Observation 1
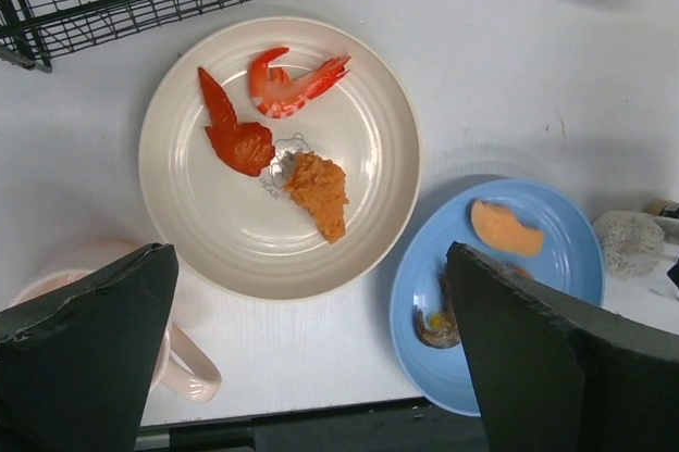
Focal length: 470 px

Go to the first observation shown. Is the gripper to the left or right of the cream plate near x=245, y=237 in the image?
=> right
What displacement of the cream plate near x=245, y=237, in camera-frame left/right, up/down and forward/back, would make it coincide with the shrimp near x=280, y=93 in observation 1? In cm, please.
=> 2.7 right, 10.2 up, 1.5 back
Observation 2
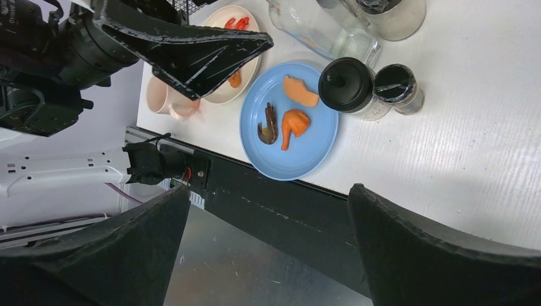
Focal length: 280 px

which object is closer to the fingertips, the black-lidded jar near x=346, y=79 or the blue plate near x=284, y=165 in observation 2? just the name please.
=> black-lidded jar
